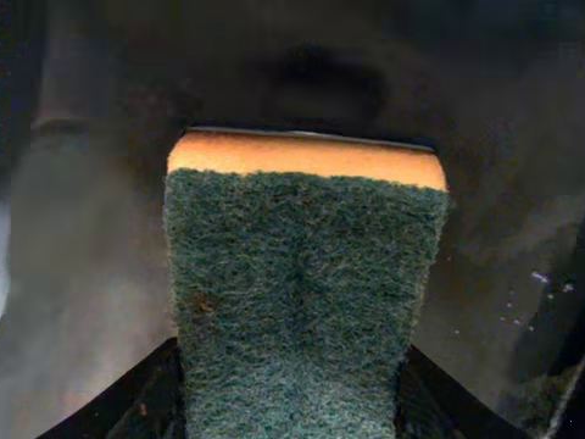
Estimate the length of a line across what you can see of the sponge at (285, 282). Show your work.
Physical size ≈ 5.0 cm
Edge pixels: (172, 282), (425, 282)
Size in the image = 425 - 172 = 253 px
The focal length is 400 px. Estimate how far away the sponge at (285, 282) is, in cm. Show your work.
Distance from the camera = focal length × physical size / size in the image = 400 × 5.0 / 253 = 7.9 cm
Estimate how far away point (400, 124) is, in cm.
9.6
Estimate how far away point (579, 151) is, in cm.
9.6
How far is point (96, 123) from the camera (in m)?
0.098
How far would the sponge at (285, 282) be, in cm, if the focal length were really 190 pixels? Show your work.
Distance from the camera = focal length × physical size / size in the image = 190 × 5.0 / 253 = 3.8 cm
